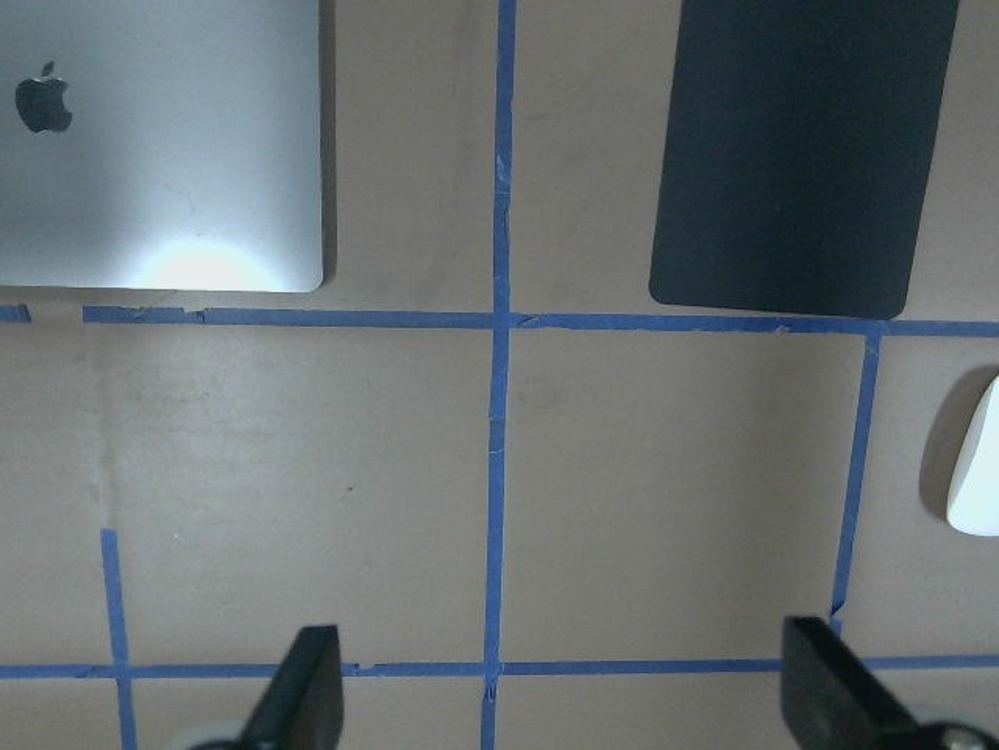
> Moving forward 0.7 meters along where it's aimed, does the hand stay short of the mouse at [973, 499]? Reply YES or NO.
NO.
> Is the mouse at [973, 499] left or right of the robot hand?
For the mouse at [973, 499], it's right.
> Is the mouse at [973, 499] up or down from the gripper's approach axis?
You'd move down.
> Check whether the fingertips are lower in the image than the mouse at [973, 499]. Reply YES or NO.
YES.
